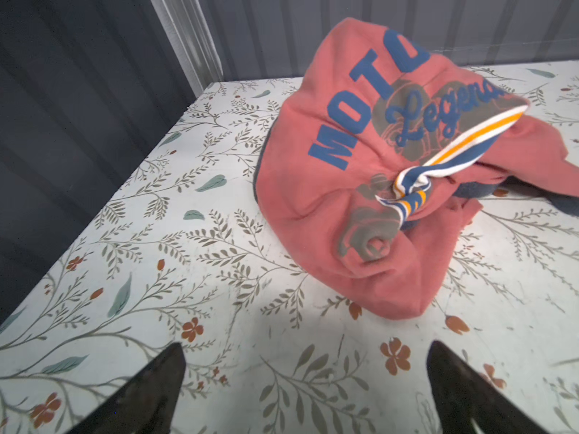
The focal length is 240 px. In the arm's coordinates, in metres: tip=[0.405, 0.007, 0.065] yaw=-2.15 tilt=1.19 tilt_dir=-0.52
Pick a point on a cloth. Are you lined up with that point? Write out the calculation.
Cloth: pixel (342, 148)
Spot straight below the gripper: (317, 383)
Gap right in the image ≈ 0.029 m
Gap up in the image ≈ 0.110 m
Image right, in the arm's axes = (cos(yaw), sin(yaw)) = (cos(-2.15), sin(-2.15)) = (-0.547, -0.837)
Image up, in the arm's axes = (-sin(yaw), cos(yaw)) = (0.837, -0.547)
Move = gap right * image right + gap up * image up = 0.029 * (-0.547, -0.837) + 0.110 * (0.837, -0.547) = (0.076, -0.084) m
New position = tip + move = (0.405, 0.007) + (0.076, -0.084) = (0.481, -0.077) m
Length of the move = sqrt(0.076^2 + (-0.084)^2) = 0.113 m
Lined up (within 0.02 m)? 0.113 >= 0.02, so no
